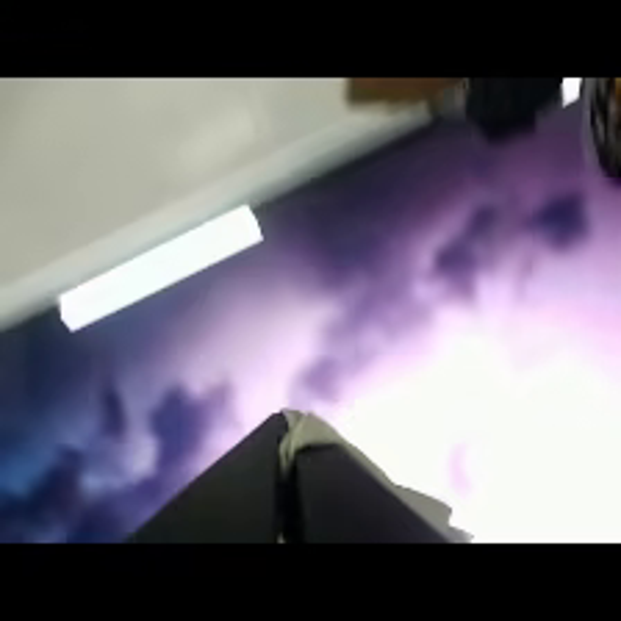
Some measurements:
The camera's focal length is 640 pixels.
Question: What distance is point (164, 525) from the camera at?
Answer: 10.3 cm

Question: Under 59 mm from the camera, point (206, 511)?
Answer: Nope

